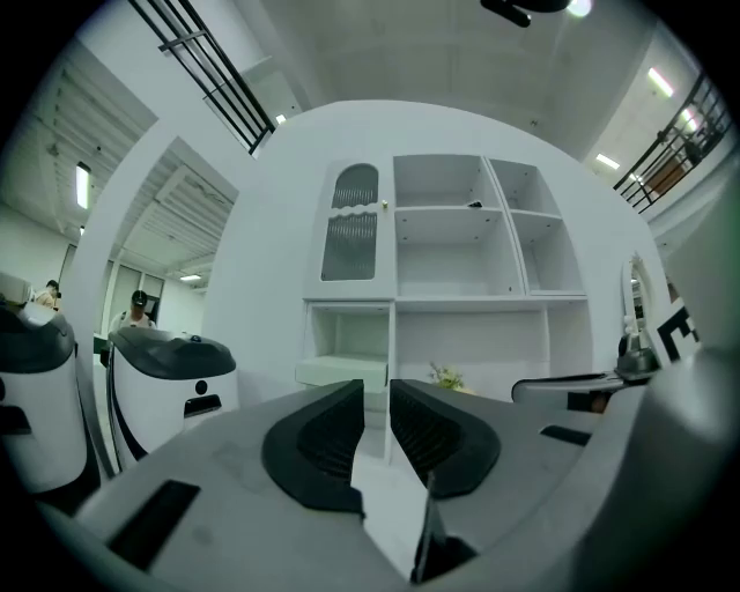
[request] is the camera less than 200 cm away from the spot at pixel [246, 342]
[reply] Yes
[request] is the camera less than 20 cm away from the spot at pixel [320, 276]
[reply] No
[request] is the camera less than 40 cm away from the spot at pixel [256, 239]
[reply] No
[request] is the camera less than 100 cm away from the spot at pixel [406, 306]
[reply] Yes
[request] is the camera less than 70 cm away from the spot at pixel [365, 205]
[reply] Yes
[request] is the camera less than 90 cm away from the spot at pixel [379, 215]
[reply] Yes
